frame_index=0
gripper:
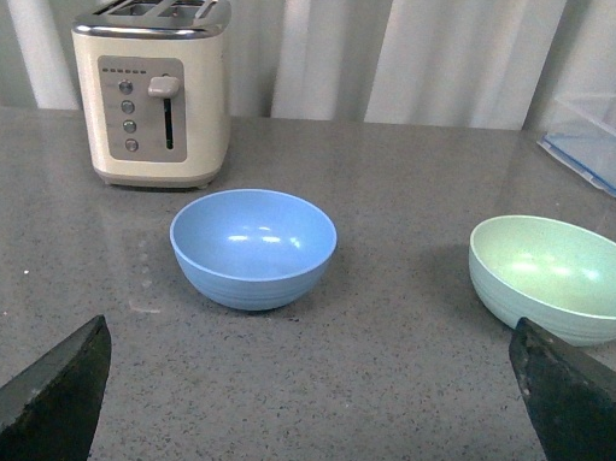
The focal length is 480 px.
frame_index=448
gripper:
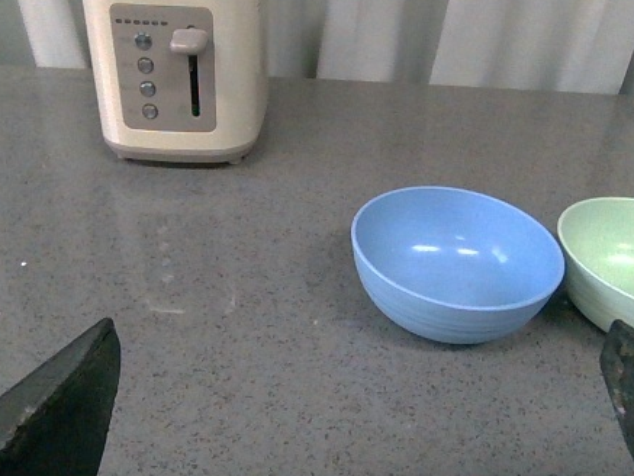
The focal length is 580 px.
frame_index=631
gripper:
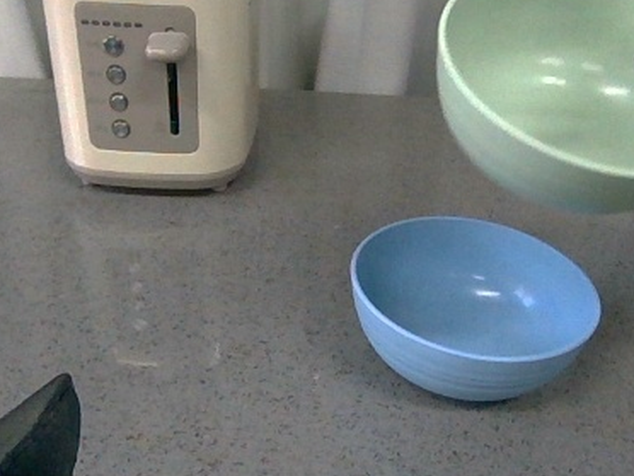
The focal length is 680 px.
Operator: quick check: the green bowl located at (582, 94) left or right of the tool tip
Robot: The answer is right.
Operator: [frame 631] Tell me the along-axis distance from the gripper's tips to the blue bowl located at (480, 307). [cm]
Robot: 26.7 centimeters in the pointing direction.
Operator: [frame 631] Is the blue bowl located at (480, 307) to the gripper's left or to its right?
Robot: Right.
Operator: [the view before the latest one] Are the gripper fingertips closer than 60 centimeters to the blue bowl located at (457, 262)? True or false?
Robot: true
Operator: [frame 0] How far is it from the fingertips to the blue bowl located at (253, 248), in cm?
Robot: 34.1 centimeters away.
